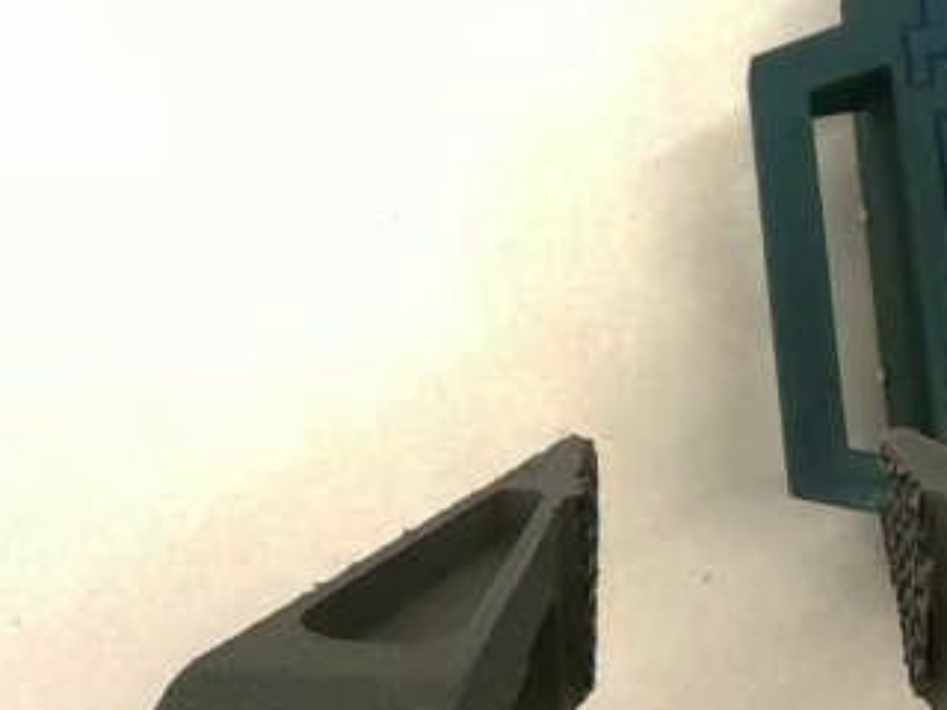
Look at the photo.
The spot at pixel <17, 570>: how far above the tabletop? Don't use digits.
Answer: zero centimetres
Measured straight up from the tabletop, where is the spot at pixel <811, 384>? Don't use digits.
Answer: nine centimetres
